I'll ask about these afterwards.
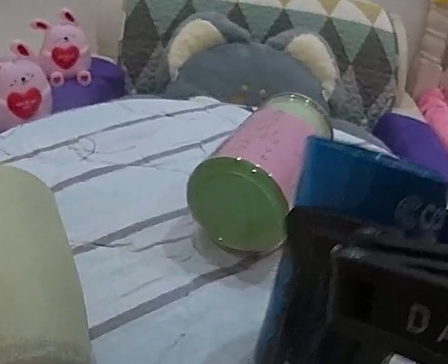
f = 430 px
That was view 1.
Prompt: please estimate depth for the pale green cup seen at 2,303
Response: About 5.3 inches from the camera.

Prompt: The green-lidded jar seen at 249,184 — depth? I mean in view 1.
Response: That's 9.4 inches.

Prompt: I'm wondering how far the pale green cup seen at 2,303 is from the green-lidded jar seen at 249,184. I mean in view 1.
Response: Straight line: 5.7 inches.

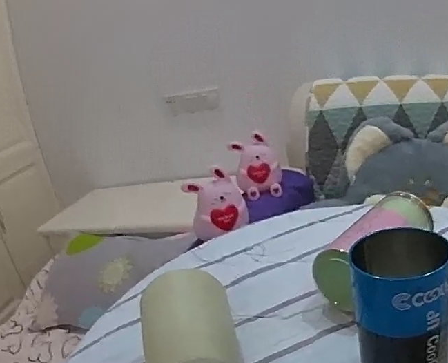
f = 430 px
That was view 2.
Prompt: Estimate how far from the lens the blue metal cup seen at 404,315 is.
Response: Around 8.4 inches.

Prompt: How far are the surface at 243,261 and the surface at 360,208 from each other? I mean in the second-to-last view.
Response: Approximately 4.9 inches.

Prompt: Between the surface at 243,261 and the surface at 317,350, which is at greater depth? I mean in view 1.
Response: That would be the surface at 243,261.

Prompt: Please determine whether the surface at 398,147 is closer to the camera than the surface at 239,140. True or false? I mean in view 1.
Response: False

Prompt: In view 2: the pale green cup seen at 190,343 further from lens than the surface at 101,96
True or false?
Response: False

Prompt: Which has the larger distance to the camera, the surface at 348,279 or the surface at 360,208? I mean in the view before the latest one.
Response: The surface at 360,208, by depth.

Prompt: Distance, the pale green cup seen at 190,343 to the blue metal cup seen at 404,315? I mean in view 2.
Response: Straight line: 5.6 inches.

